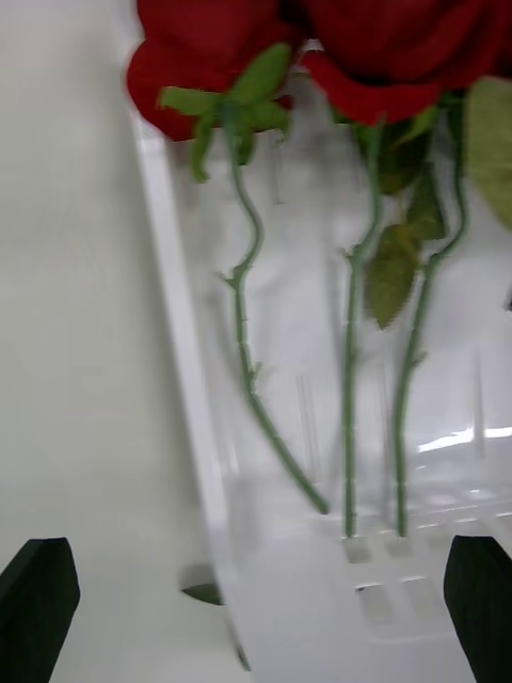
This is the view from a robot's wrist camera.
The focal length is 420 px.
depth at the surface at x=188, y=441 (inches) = 10.9
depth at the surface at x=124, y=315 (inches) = 10.3
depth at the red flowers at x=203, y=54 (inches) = 6.7
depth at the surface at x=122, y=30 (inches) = 7.9
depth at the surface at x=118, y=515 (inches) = 11.3
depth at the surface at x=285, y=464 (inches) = 10.5
